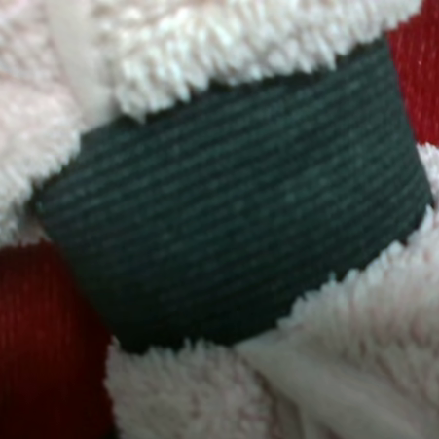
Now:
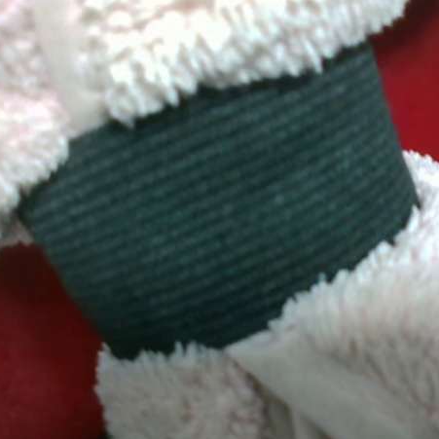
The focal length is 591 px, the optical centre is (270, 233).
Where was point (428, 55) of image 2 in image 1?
out of view
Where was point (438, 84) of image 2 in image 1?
out of view
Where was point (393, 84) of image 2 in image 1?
out of view
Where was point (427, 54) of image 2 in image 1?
out of view
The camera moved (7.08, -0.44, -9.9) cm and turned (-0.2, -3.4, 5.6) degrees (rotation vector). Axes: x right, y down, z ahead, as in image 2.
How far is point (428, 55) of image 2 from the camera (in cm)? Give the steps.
In image 1: out of view, so can't triangulate
Depth ≈ 24.1 cm
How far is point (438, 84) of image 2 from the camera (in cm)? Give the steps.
In image 1: out of view, so can't triangulate
Depth ≈ 24.4 cm
